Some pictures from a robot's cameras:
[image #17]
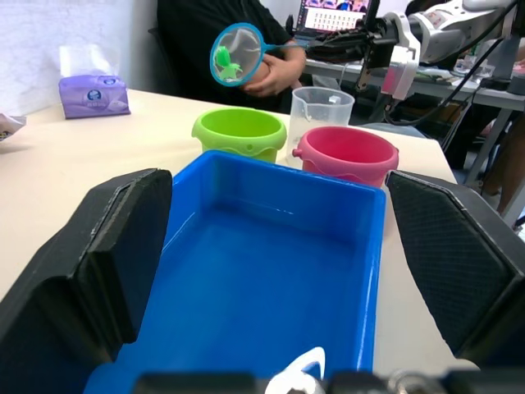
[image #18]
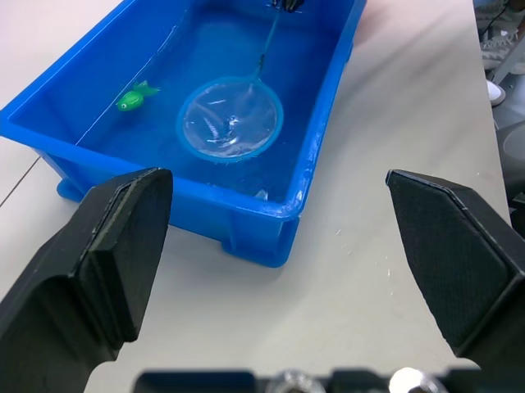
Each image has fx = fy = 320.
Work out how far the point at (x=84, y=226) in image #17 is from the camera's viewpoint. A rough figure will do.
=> That's 61 millimetres.
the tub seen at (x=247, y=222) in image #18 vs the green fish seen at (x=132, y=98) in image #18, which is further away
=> The green fish is further away.
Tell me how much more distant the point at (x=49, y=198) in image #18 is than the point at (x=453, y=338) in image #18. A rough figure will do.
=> Something like 173 millimetres.
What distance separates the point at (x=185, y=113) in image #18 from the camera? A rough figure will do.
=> 235 millimetres or so.
